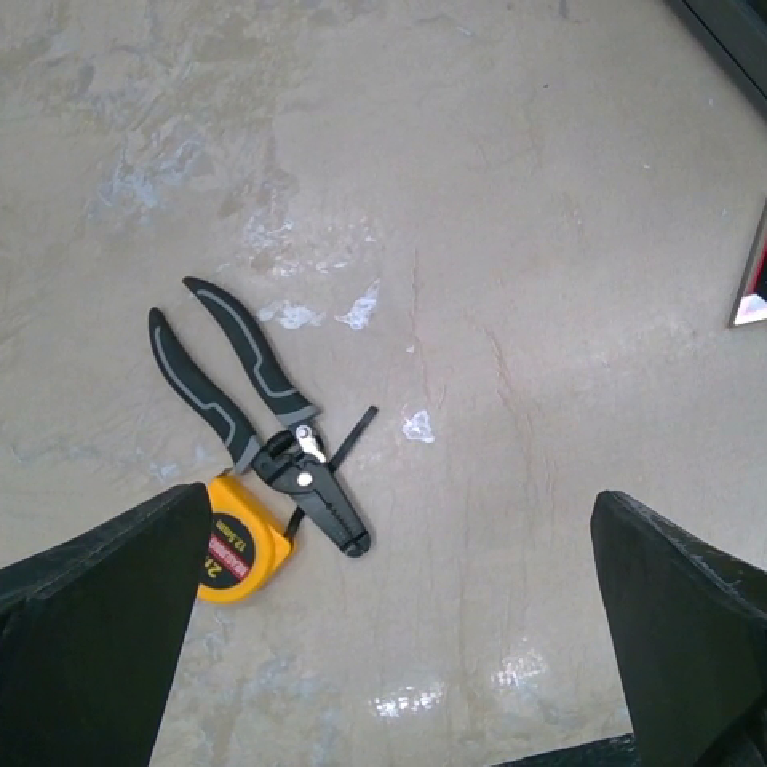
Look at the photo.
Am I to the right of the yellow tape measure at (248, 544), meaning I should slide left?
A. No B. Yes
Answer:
B
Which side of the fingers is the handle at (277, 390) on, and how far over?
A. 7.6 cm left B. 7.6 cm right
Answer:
A
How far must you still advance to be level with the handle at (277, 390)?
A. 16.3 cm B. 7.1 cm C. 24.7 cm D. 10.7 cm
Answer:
A
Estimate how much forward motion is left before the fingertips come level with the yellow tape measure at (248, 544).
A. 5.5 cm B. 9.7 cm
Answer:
B
